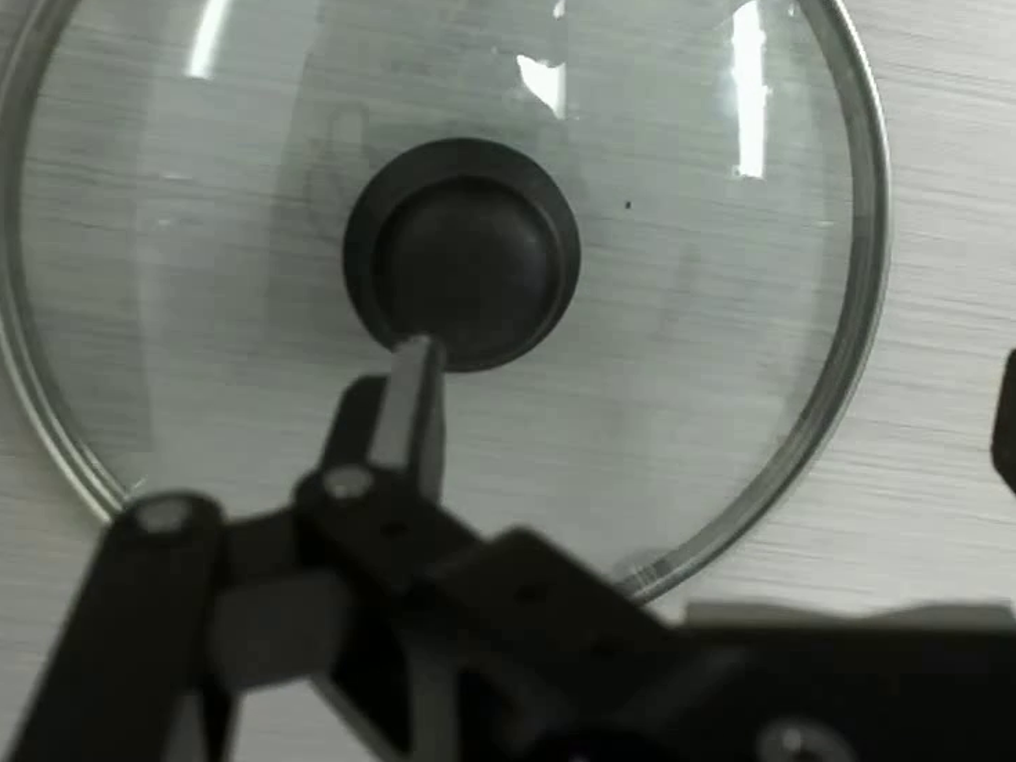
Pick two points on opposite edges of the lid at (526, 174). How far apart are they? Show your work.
Physical span ≈ 24.8 cm
Opposite edges: (0, 93), (887, 231)
Apparent span = √((887 − 0)² + (231 − 93)²) = 898 px
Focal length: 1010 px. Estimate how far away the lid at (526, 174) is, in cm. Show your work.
Distance from the camera = focal length × physical span / apparent span = 1010 × 24.8 / 898 = 27.9 cm
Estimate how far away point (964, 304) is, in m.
0.303
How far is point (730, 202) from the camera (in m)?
0.291
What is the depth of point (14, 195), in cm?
27.6
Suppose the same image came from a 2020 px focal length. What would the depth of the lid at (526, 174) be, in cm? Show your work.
Distance from the camera = focal length × physical span / apparent span = 2020 × 24.8 / 898 = 55.8 cm
